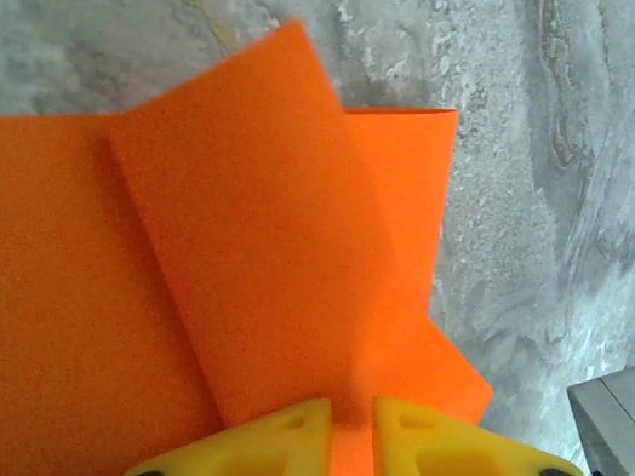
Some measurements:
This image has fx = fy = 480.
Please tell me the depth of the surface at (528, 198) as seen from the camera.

16.1 centimeters from the camera.

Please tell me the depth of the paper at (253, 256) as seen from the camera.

6.8 centimeters from the camera.

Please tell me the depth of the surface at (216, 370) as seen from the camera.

7.1 centimeters from the camera.

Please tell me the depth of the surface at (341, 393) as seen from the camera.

8.8 centimeters from the camera.

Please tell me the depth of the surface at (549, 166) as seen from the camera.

16.9 centimeters from the camera.

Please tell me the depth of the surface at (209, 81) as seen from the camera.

5.8 centimeters from the camera.

